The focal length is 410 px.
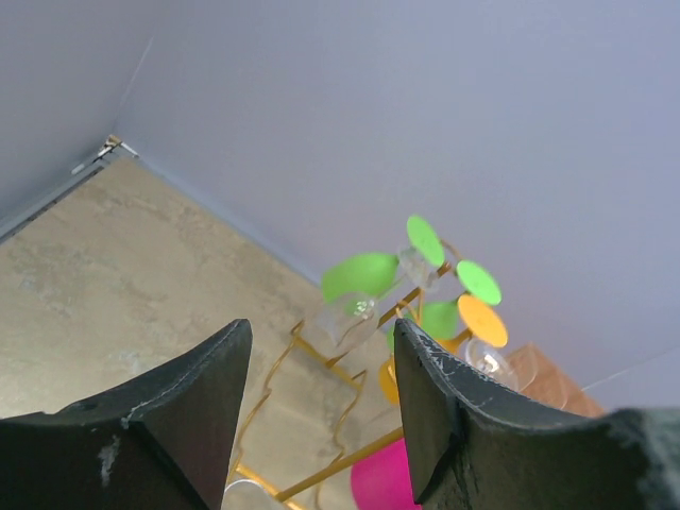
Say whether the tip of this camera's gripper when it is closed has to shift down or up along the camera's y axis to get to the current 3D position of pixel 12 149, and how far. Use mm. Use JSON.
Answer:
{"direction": "up", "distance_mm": 159}

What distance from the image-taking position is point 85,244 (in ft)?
1.96

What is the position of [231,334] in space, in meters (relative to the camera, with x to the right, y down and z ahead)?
(-0.034, 0.022, 0.123)

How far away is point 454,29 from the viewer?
599mm

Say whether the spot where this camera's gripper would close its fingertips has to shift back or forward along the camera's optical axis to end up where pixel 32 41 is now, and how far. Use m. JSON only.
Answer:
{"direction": "forward", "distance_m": 0.266}

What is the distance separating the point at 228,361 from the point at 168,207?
0.70 metres

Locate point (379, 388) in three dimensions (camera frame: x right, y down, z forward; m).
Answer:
(0.069, 0.259, 0.826)

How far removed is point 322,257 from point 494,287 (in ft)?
1.33

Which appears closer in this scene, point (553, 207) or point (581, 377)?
point (553, 207)

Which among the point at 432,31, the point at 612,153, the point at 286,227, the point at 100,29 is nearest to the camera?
the point at 100,29

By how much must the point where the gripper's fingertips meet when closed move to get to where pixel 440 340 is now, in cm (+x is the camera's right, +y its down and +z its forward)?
(13.2, 8.2, 38.9)

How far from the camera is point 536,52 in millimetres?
601

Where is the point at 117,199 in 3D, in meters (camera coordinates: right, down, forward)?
(-0.380, -0.099, 0.684)

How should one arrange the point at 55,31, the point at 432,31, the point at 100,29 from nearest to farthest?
the point at 55,31 < the point at 100,29 < the point at 432,31

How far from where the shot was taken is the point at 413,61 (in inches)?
24.93

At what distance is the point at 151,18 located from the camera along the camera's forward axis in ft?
2.00

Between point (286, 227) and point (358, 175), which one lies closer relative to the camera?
point (358, 175)

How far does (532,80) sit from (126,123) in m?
0.70

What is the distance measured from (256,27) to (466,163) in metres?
0.41

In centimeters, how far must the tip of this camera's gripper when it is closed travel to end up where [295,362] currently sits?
60.5

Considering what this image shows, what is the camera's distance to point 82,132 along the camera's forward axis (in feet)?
2.12

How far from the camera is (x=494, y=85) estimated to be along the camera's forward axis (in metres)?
0.64

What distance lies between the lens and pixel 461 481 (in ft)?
0.23

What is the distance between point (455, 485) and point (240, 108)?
0.73 meters

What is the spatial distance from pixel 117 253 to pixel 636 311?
1.01m

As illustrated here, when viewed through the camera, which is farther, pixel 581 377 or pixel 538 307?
pixel 581 377

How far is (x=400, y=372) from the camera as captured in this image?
13.3 centimetres
